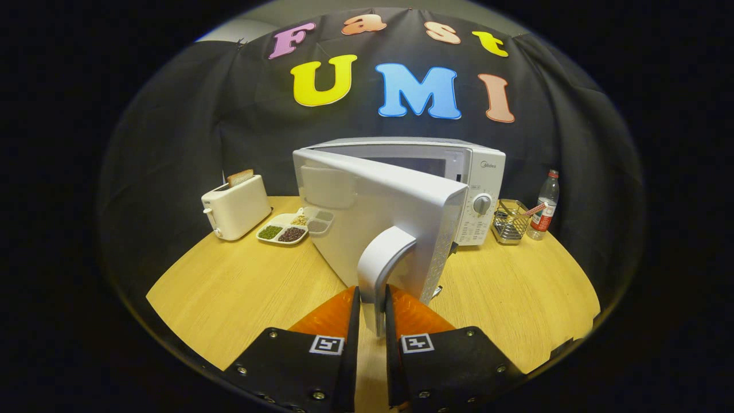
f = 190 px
### What depth would a depth sensor at the camera report for the white microwave seen at x=476, y=172?
A) 1855 millimetres
B) 286 millimetres
C) 995 millimetres
D) 534 millimetres
B

### What depth would a depth sensor at the camera report for the white toaster seen at x=235, y=206?
A) 1659 millimetres
B) 849 millimetres
C) 435 millimetres
C

### What depth would a depth sensor at the camera report for the wooden table seen at x=229, y=298?
A) 251 millimetres
B) 124 millimetres
A

### What depth would a depth sensor at the camera report for point x=416, y=184?
A) 183 millimetres
B) 67 millimetres
C) 111 millimetres
D) 303 millimetres
C

